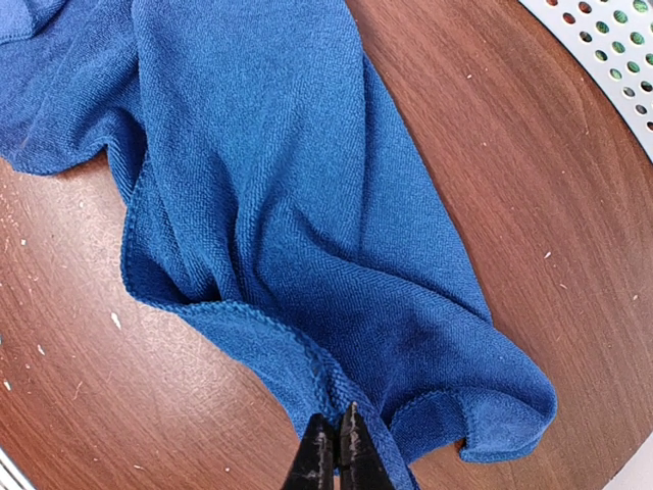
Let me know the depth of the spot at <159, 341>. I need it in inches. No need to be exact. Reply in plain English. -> The depth of the spot at <159, 341> is 6 inches.
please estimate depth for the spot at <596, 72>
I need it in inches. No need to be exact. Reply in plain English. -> The depth of the spot at <596, 72> is 6 inches.
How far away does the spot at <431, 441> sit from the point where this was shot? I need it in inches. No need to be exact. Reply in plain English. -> The spot at <431, 441> lies at roughly 6 inches from the camera.
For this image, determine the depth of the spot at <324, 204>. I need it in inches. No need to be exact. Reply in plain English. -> Seen from the camera, the spot at <324, 204> lies at a depth of 6 inches.
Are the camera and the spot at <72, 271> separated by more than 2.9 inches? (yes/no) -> Yes.
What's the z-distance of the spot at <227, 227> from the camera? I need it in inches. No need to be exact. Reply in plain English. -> The camera sees the spot at <227, 227> at a depth of 5 inches.
